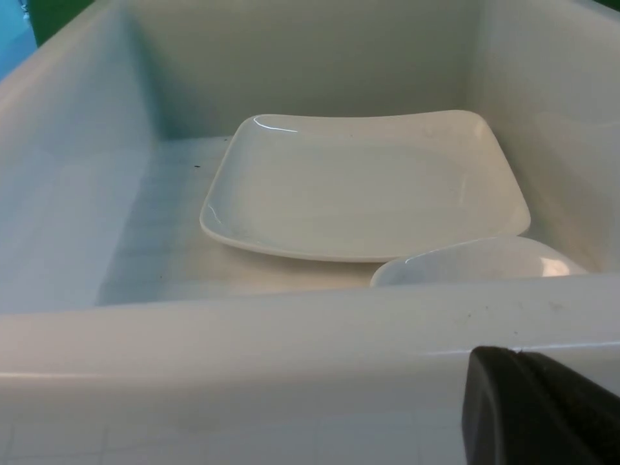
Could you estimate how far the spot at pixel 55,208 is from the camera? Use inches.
~14 inches
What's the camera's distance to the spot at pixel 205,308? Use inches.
~6 inches
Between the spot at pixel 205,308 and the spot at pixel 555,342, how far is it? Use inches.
~3 inches
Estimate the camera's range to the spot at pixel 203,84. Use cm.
~58 centimeters
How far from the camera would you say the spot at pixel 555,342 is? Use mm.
~140 millimeters
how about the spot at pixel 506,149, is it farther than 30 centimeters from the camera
Yes
